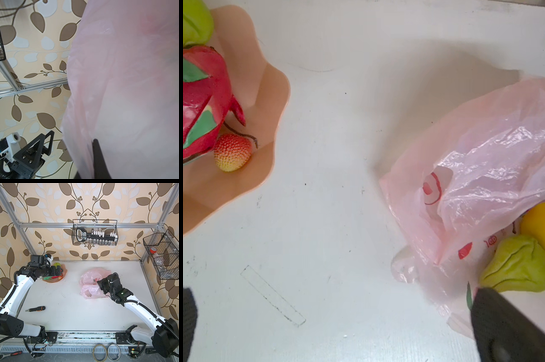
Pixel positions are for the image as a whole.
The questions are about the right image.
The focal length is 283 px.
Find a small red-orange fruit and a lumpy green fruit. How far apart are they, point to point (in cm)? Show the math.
Small red-orange fruit: pixel (233, 152), depth ≈ 29.2 cm
Lumpy green fruit: pixel (519, 264), depth ≈ 35.9 cm
Gap across the image ≈ 36.5 cm
Depth gap = 35.9 - 29.2 = 6.7 cm
Straight-line distance = √(gap across the image² + depth gap²) = √(36.5² + 6.7²) = 37.1 cm
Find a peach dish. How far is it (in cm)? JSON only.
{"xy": [237, 192], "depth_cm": 28.6}
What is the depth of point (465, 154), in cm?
31.5
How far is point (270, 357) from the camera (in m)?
0.308
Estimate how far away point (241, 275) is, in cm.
31.9
